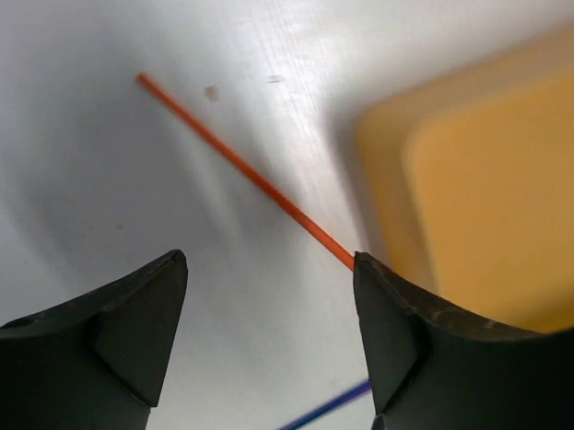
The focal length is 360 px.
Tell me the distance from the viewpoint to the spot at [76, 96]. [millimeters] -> Approximately 156 mm.
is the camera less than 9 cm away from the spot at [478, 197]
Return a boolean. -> false
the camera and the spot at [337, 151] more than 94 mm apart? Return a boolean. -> true
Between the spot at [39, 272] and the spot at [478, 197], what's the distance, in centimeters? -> Approximately 24.3 cm.
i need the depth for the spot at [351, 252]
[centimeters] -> The depth is 20.9 cm.
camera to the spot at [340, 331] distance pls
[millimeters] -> 228 mm, roughly.
